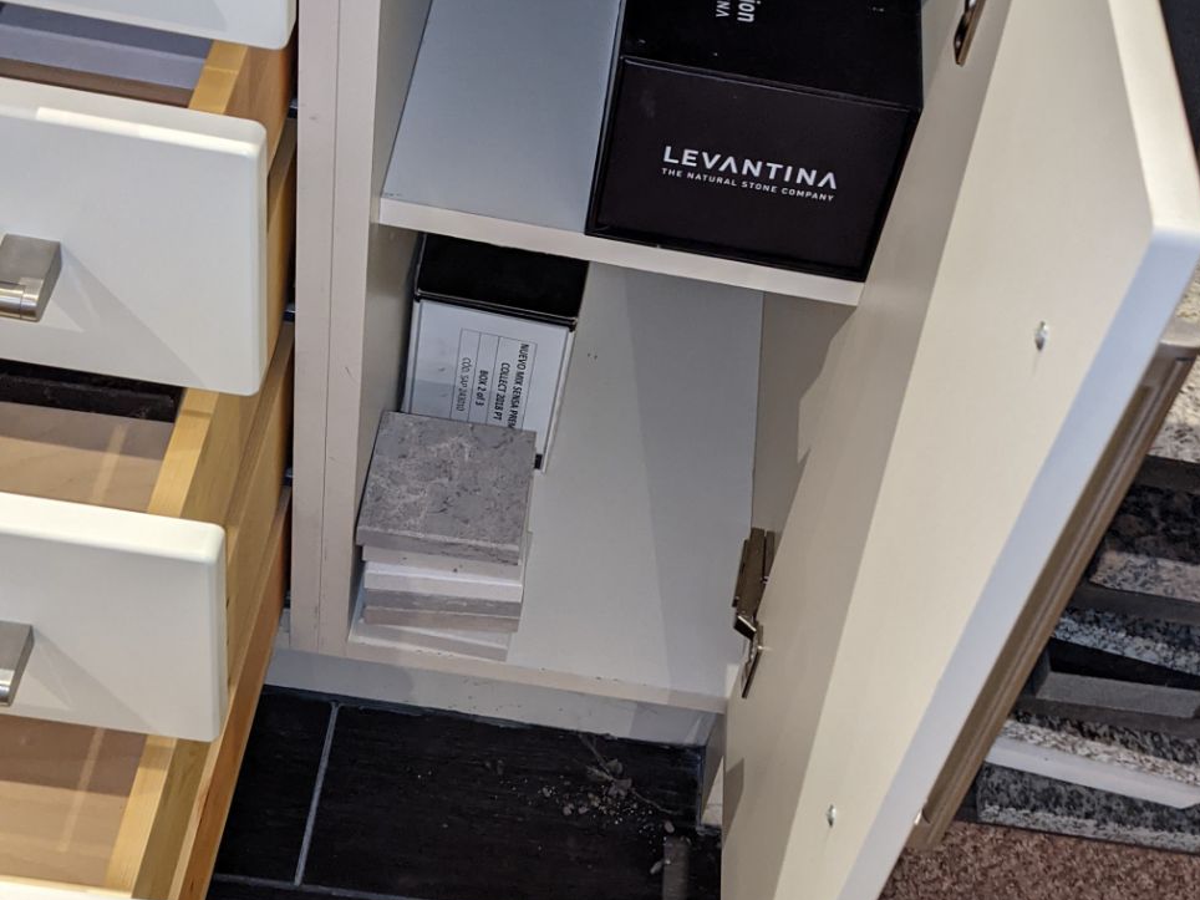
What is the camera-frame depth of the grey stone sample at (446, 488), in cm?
115.9
